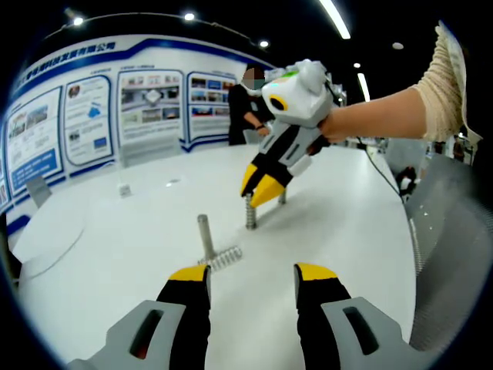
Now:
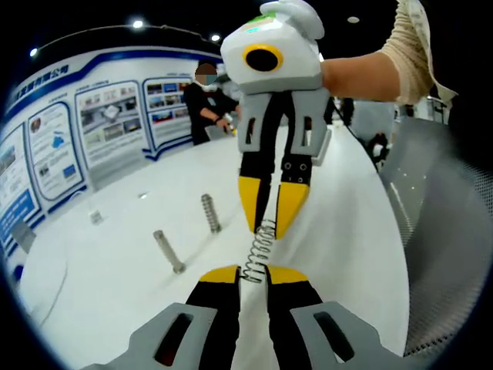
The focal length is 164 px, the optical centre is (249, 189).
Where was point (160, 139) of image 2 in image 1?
[196, 132]
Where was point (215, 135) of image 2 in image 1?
[252, 139]
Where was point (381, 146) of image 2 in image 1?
[409, 180]
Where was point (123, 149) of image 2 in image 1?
[159, 134]
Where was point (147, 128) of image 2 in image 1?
[185, 119]
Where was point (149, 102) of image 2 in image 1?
[191, 95]
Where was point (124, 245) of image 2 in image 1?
[151, 223]
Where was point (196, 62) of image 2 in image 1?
[244, 65]
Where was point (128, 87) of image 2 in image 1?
[172, 76]
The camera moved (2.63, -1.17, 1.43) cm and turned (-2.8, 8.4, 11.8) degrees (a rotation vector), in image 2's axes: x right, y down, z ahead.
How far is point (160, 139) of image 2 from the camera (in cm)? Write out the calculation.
Same point in image 1: (196, 132)
Lens distortion: too large to triangulate
Estimated depth: about 202.2 cm
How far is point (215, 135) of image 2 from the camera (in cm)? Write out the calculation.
Same point in image 1: (252, 139)
Lens distortion: small
Without the rotation = (252, 139) rotated by (2.8, -8.4, -11.8) degrees = (216, 132)
Shift in y = 132 - 135 = -3 px, too small to triangulate
Estimated depth: about 144.3 cm
